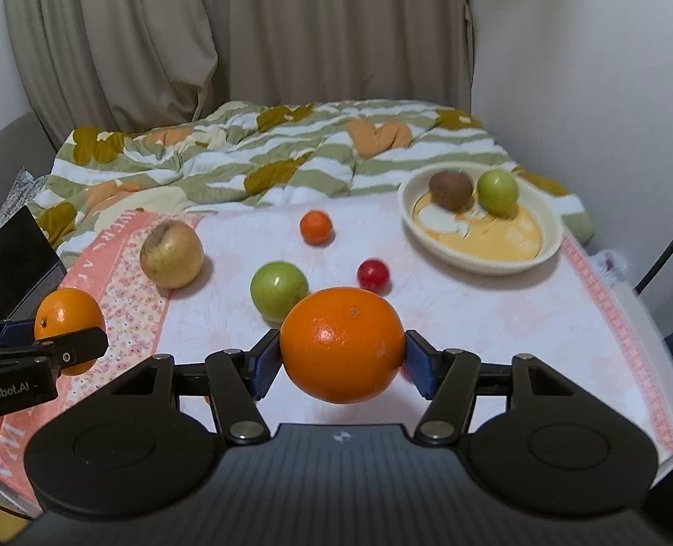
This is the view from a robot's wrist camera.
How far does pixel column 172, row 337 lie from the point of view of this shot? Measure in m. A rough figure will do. Approx. 0.28 meters.
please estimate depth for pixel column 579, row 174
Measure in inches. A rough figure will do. Approx. 28 inches.
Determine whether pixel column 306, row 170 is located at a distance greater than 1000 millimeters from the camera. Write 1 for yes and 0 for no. 0
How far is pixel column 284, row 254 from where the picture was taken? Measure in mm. Approx. 351 millimeters.
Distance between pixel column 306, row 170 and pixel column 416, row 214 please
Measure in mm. Approx. 432 millimeters.
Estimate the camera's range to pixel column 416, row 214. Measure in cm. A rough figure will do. Approx. 37 centimeters.
